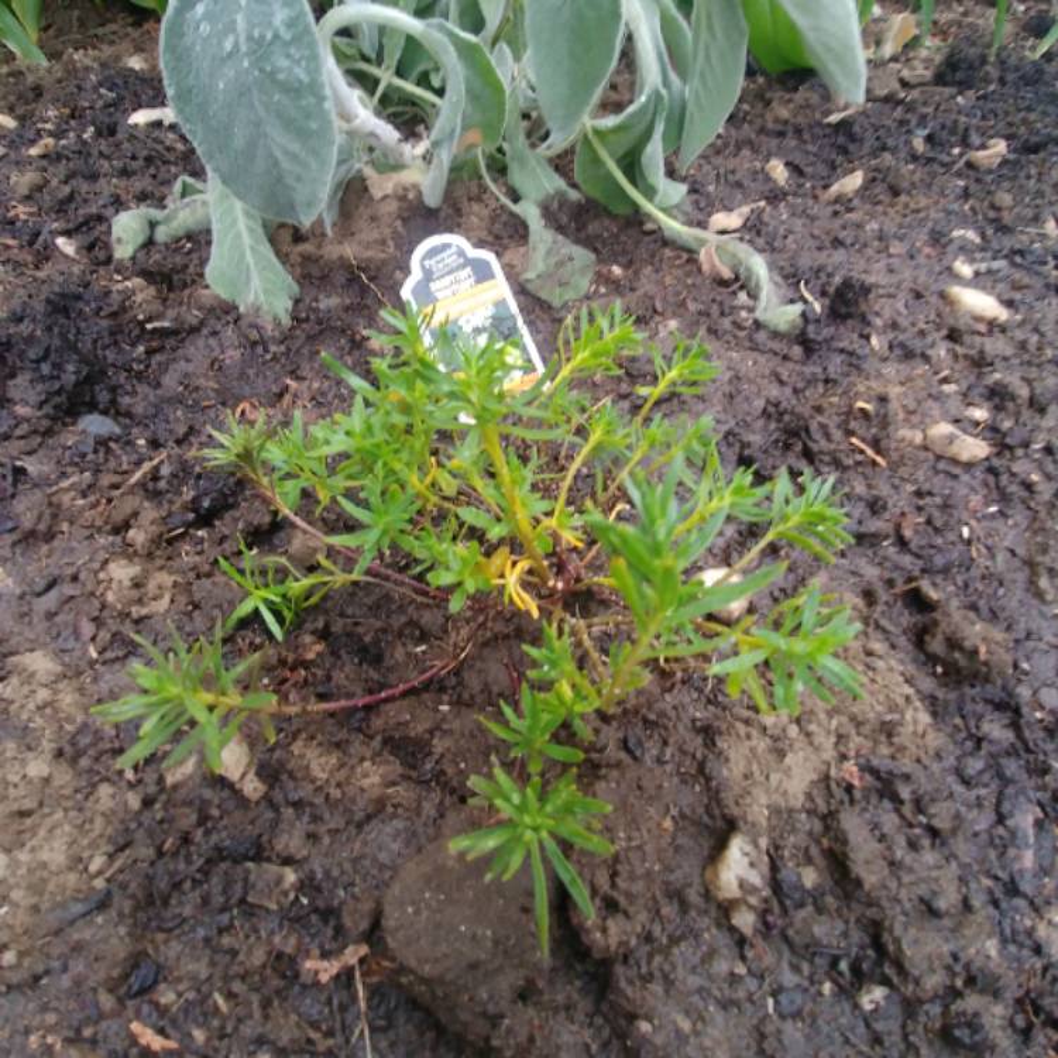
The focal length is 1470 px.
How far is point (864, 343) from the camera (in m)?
0.691
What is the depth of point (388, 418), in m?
0.521
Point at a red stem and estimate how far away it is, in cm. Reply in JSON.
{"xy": [377, 694], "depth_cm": 57.4}
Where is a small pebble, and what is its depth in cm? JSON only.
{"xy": [955, 443], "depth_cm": 64.3}
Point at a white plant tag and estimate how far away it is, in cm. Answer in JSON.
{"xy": [470, 302], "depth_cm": 68.7}
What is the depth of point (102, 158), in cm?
79.8
